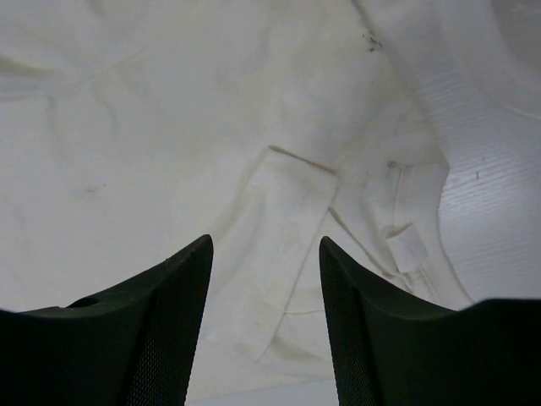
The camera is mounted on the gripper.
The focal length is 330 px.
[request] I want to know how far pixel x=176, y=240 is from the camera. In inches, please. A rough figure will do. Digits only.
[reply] 11
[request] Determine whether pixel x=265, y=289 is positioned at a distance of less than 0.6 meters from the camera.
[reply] yes
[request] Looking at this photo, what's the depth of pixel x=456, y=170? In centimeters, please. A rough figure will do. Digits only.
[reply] 21
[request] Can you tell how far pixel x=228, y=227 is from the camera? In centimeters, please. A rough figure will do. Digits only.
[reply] 26
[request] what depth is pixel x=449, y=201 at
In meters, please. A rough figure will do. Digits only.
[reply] 0.22
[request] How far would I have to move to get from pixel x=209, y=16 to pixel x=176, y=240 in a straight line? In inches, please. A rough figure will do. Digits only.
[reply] 6
